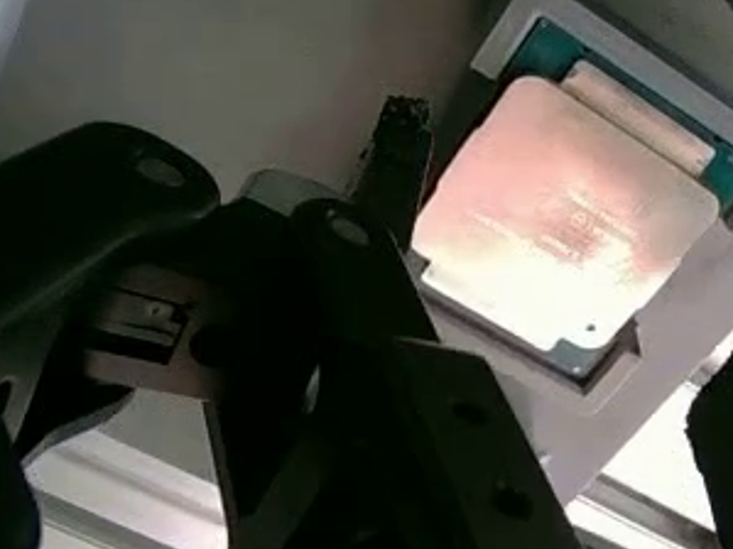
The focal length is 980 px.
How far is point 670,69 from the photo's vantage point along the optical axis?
0.153 meters

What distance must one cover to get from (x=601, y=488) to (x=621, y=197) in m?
0.091

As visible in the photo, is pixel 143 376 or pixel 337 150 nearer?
pixel 143 376

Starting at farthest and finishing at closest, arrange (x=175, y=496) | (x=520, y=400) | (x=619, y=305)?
(x=175, y=496), (x=520, y=400), (x=619, y=305)

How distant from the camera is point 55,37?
178mm

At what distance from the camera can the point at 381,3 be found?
166 millimetres

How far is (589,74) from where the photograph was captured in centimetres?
15.4

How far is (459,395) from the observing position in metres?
0.088

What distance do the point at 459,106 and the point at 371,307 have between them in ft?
0.258

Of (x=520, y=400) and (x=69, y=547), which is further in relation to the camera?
(x=69, y=547)

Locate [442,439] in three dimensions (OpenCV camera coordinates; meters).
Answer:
(0.006, 0.014, 0.081)

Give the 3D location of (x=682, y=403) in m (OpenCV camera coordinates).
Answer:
(0.070, 0.028, 0.206)

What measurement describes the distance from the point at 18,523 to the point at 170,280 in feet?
0.127

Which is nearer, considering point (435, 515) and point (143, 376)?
point (435, 515)

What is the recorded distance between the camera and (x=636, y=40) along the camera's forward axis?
0.507ft

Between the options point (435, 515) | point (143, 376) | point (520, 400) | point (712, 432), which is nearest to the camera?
point (435, 515)

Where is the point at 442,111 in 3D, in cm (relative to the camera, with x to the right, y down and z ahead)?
(1.4, -2.9, 17.3)

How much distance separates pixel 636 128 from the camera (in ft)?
0.520

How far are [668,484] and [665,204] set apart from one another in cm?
8.6

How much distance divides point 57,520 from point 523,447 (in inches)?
7.61

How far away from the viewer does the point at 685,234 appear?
162mm

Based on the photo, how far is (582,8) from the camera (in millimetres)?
150

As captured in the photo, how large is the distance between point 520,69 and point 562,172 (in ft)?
0.059
